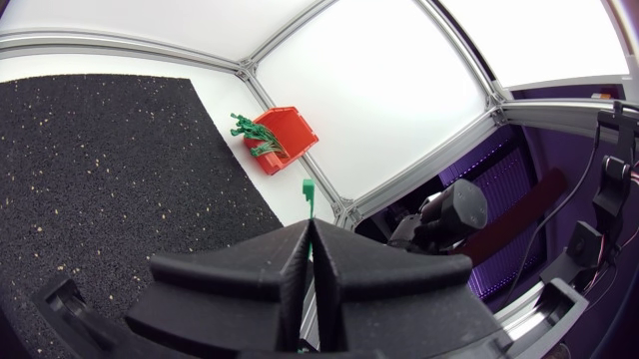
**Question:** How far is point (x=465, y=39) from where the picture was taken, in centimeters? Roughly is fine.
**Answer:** 60 cm

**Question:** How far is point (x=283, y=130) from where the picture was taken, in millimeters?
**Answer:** 750 mm

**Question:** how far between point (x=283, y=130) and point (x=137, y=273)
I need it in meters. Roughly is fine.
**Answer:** 0.62 m

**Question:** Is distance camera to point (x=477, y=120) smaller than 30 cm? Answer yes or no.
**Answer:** no

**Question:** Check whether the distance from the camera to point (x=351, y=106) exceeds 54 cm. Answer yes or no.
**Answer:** yes

